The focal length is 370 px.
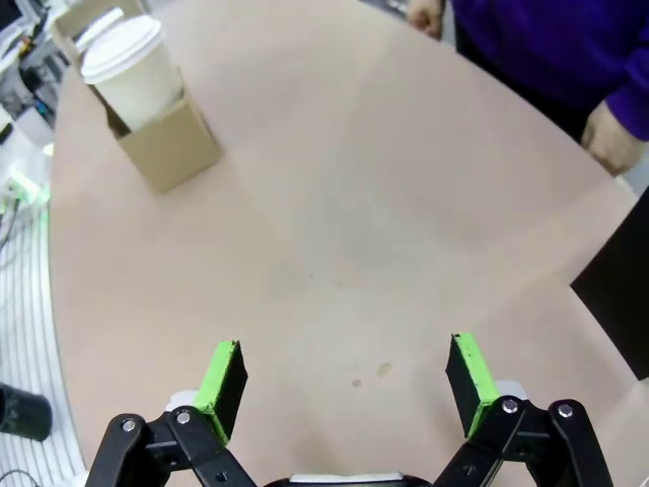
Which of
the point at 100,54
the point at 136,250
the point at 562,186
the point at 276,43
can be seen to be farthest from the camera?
the point at 276,43

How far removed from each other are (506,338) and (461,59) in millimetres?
368

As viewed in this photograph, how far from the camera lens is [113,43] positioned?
0.28 meters

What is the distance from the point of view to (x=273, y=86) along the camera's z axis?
454mm

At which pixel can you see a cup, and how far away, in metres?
(127,66), 0.271 metres

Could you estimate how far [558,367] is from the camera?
0.24 m

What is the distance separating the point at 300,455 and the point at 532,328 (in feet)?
0.67

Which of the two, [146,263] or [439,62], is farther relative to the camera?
[439,62]

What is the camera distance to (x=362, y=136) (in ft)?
1.25

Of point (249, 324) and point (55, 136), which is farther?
point (55, 136)

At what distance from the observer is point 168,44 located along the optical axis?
1.983ft

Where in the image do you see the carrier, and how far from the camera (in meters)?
[169,151], 0.360 meters

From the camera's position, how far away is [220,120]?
1.440ft

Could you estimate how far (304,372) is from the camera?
0.28 m

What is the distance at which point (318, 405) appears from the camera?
26.1cm

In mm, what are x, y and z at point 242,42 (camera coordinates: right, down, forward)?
(-134, -353, 541)

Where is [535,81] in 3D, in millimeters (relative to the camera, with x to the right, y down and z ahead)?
(286, -230, 401)

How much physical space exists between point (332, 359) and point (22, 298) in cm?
65.1

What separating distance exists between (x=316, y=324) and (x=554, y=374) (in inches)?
7.68
